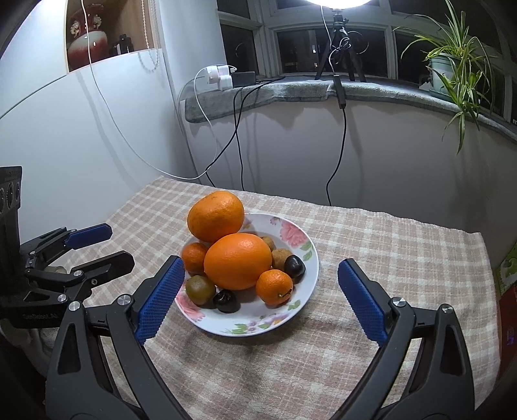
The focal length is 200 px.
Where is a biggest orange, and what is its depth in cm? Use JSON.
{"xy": [216, 215], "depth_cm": 22.1}
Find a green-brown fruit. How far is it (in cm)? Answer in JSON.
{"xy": [200, 290], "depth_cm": 19.0}
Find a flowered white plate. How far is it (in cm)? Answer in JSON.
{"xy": [300, 239], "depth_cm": 24.5}
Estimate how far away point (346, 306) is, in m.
0.187
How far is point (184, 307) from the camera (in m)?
0.186
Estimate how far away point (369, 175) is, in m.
0.410
